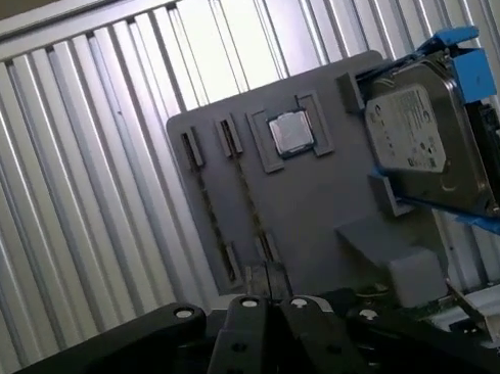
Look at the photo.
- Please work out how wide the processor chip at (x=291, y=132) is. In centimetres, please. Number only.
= 3
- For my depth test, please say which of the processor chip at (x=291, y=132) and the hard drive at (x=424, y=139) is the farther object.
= processor chip
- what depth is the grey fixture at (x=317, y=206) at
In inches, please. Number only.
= 14
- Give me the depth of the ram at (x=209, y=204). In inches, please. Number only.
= 14
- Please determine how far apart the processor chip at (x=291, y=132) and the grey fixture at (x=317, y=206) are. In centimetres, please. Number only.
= 7
